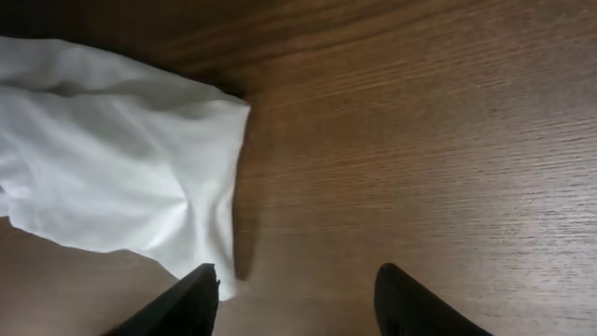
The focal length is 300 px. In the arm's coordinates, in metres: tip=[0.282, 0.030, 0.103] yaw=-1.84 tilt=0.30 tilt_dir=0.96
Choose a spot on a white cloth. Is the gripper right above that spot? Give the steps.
White cloth: pixel (121, 133)
Where the gripper would land: (345, 166)
Offset right in the image: about -0.148 m
Offset up in the image: about 0.018 m
Image right, in the arm's axes = (cos(yaw), sin(yaw)) = (cos(-1.84), sin(-1.84)) = (-0.266, -0.964)
Image up, in the arm's axes = (-sin(yaw), cos(yaw)) = (0.964, -0.266)
Move = offset right * image right + offset up * image up = -0.148 * (-0.266, -0.964) + 0.018 * (0.964, -0.266) = (0.057, 0.138) m
Target = tip + move = (0.282, 0.030) + (0.057, 0.138) = (0.339, 0.168) m
Length of the move = sqrt(0.057^2 + 0.138^2) = 0.149 m
Lined up (within 0.02 m)? 0.149 >= 0.02, so no
